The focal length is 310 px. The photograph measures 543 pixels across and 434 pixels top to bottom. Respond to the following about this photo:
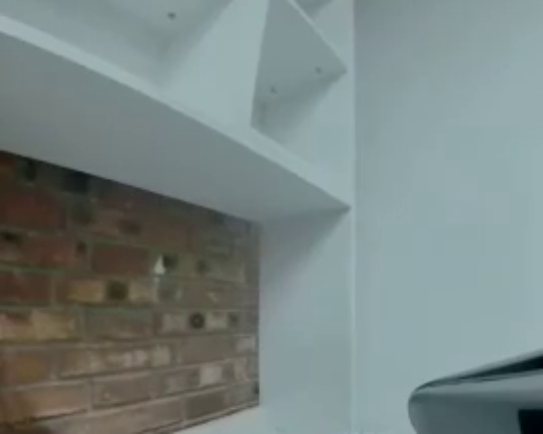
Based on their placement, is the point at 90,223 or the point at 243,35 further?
the point at 90,223

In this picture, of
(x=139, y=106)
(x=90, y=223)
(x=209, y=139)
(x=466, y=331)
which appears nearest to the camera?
(x=139, y=106)

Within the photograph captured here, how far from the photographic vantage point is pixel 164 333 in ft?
1.889

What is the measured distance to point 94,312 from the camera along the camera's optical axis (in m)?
0.494

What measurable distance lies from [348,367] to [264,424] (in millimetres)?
261

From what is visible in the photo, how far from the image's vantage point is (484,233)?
1.506ft

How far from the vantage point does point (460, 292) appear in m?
0.448

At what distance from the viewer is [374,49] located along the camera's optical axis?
71.4 cm

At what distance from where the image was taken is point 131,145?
0.395 meters

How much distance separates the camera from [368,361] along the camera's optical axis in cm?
49.3

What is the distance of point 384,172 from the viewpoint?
59.3 cm

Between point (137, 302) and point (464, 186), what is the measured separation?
25.23 inches

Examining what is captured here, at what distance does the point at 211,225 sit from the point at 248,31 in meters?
0.404

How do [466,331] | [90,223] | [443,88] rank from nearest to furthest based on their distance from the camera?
[466,331], [90,223], [443,88]

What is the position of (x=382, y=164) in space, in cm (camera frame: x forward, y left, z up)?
(60.1, -21.9, 11.3)

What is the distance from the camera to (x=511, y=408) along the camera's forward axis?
59mm

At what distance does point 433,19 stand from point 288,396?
0.976 metres

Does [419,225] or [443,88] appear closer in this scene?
[419,225]

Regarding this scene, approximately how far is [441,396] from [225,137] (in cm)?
34.8

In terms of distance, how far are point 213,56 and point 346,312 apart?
482 mm

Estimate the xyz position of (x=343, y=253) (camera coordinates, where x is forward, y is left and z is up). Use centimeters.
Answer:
(56.8, -13.5, -6.7)

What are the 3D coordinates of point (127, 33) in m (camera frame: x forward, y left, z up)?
(0.544, 0.271, 0.337)

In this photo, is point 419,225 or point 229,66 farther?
point 419,225
